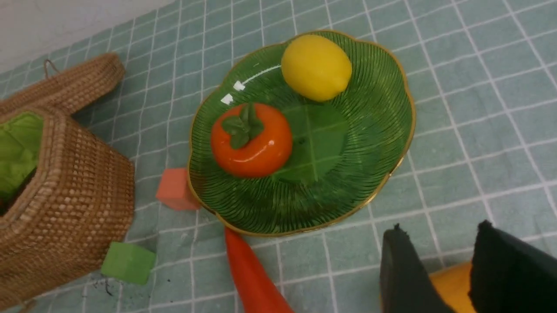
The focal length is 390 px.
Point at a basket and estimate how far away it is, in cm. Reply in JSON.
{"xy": [68, 215], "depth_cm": 39.8}
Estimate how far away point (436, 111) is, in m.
0.401
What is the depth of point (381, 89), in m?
0.424
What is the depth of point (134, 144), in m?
0.560
